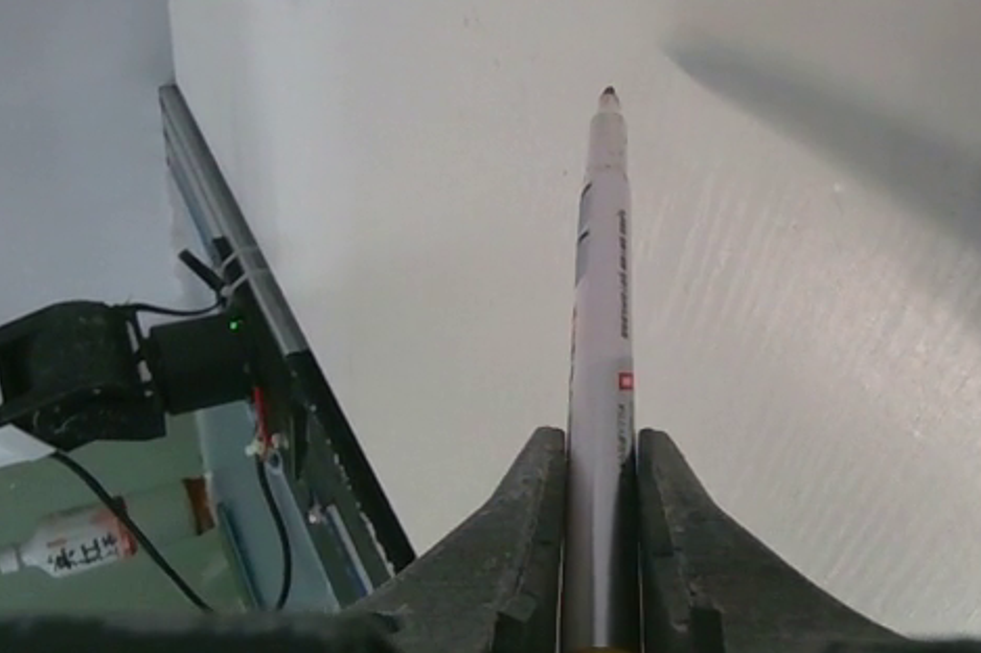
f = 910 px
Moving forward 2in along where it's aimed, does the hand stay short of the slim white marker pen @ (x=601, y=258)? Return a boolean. false
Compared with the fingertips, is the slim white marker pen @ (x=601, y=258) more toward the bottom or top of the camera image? top
